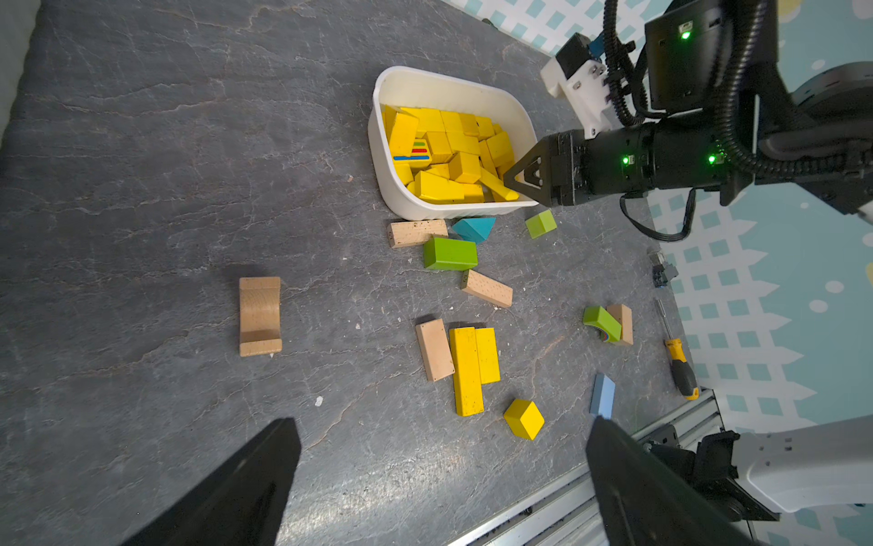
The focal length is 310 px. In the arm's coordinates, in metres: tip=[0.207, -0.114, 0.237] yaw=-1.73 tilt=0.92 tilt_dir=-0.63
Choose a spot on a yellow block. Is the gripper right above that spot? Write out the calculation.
Yellow block: pixel (462, 336)
Where the gripper would land: (315, 396)
Error right in the image: about 0.153 m
Error up in the image: about 0.056 m
Image right, in the arm's axes = (cos(yaw), sin(yaw)) = (cos(-1.73), sin(-1.73)) = (-0.159, -0.987)
Image up, in the arm's axes = (-sin(yaw), cos(yaw)) = (0.987, -0.159)
Move = error right * image right + error up * image up = 0.153 * (-0.159, -0.987) + 0.056 * (0.987, -0.159) = (0.031, -0.160) m
Target = tip + move = (0.207, -0.114) + (0.031, -0.160) = (0.238, -0.274) m
Length of the move = sqrt(0.031^2 + (-0.160)^2) = 0.163 m
Lined up (within 0.02 m)? 0.163 >= 0.02, so no
